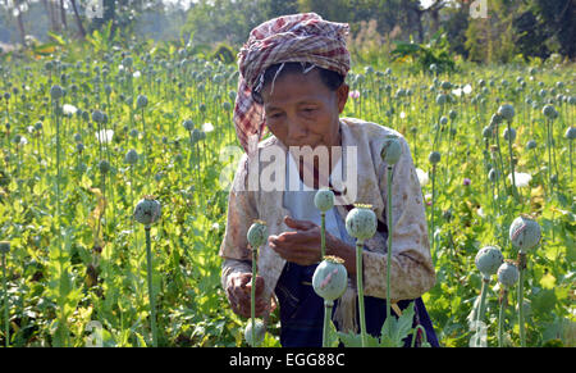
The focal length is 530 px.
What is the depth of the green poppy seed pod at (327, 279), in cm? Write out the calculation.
Edge pixels: (329, 255), (329, 302)
Actual span ≈ 7.5 cm
Span in pixels = 302 - 255 = 47 px
Depth = focal length * actual span / span in pixels = 530 * 7.5 / 47 = 84.6 cm
